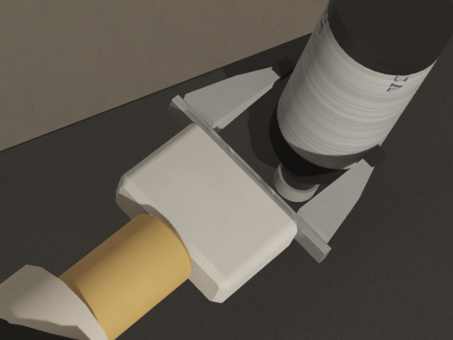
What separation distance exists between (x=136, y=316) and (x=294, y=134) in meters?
0.163

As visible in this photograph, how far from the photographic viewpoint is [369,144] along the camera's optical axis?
0.836 metres

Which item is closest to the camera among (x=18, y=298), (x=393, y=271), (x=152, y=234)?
(x=18, y=298)

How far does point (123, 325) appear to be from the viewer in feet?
2.455

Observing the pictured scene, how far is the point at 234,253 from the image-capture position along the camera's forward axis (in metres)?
0.774

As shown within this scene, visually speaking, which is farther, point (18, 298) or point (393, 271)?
point (393, 271)

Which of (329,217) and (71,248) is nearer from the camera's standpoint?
(329,217)

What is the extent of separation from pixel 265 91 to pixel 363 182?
0.082 metres

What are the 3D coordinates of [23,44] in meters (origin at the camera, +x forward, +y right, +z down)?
(1.821, -0.263, -0.163)

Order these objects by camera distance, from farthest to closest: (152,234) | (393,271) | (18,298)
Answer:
(393,271)
(152,234)
(18,298)

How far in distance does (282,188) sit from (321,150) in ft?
0.310

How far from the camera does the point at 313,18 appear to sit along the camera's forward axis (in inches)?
71.27

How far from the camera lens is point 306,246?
807 mm

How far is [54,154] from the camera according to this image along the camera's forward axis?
98.6cm

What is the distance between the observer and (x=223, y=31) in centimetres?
181.2

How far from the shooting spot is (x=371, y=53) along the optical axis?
75.1cm

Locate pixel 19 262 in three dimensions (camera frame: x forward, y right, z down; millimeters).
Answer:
(965, -142, 63)

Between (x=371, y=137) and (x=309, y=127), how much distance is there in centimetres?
3.7

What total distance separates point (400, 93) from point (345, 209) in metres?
0.076

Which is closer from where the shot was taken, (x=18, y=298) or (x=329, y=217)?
(x=18, y=298)

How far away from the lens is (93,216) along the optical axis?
0.972 m

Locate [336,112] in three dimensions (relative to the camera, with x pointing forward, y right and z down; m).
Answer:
(0.805, 0.063, -0.033)

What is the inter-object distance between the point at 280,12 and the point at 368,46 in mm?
1074
